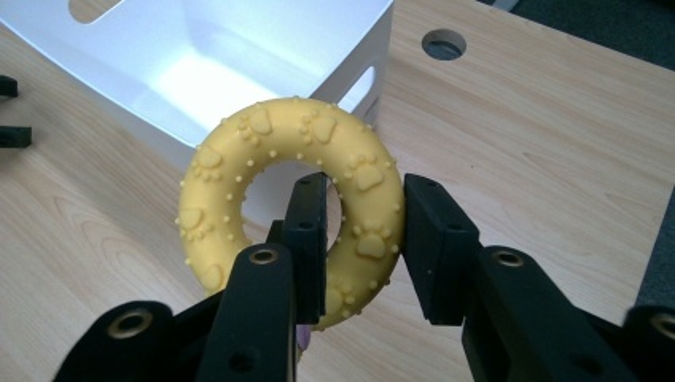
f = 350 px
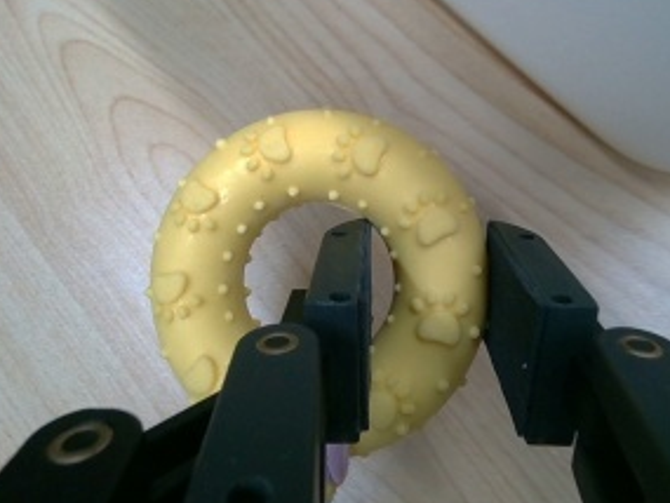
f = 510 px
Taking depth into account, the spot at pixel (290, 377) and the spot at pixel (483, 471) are 9 cm apart.
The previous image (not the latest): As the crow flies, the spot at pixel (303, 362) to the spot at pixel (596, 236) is 26 cm.
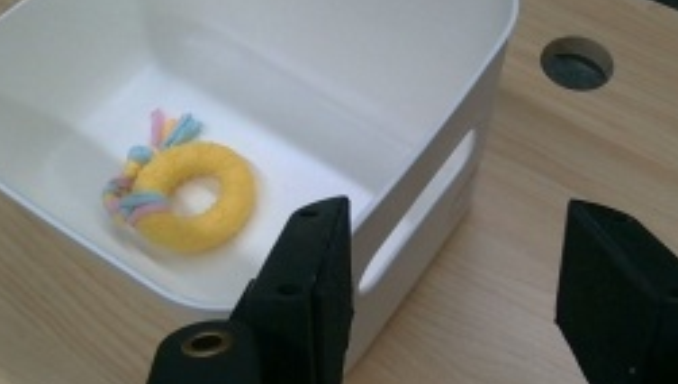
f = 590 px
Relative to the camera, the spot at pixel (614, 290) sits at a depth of 8 cm.
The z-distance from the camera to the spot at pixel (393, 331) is 31 cm.
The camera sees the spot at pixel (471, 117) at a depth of 23 cm.
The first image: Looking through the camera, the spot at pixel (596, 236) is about 29 cm away.
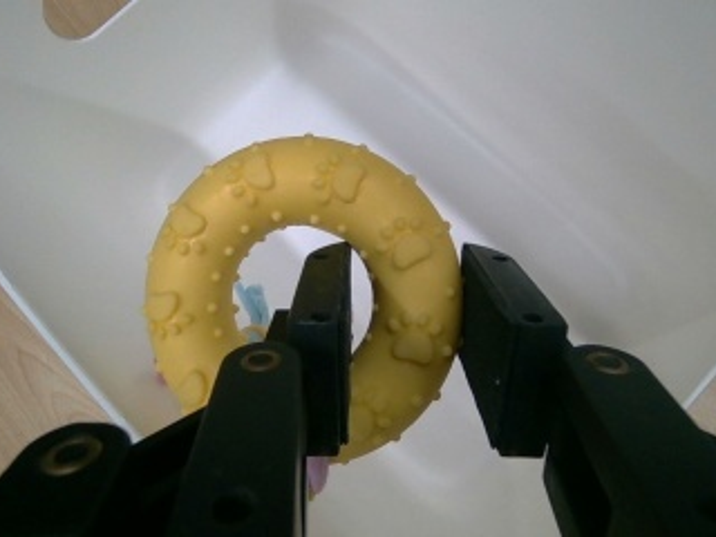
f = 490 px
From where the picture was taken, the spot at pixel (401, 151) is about 27 cm away.
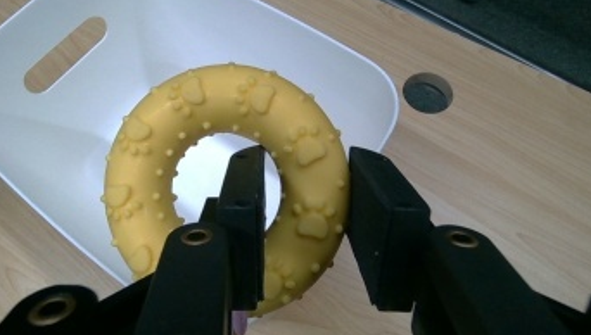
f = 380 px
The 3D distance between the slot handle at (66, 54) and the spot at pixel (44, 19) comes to 18 cm.
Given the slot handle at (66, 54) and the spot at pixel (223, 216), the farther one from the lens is the slot handle at (66, 54).
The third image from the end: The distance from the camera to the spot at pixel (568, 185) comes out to 34 cm.
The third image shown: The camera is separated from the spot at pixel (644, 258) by 8 cm.
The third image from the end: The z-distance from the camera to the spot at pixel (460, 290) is 32 cm.
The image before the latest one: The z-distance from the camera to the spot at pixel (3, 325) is 26 cm.
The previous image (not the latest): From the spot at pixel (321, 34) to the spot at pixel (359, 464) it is 23 cm.
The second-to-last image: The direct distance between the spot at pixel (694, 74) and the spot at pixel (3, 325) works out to 33 cm.
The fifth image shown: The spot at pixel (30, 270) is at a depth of 33 cm.
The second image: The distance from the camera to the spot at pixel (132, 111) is 17 cm.
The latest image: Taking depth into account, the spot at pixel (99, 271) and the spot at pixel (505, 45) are 134 cm apart.
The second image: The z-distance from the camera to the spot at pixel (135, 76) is 17 cm.
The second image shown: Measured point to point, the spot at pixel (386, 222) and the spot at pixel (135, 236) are 9 cm apart.
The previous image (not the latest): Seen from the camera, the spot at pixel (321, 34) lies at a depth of 27 cm.
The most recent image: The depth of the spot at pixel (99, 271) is 32 cm.
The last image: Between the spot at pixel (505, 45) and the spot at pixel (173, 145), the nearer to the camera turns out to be the spot at pixel (173, 145).
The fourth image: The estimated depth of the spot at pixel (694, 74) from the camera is 15 cm.
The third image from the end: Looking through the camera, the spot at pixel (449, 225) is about 31 cm away.
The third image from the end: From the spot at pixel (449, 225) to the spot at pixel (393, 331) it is 6 cm.
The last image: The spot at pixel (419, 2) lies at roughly 130 cm from the camera.
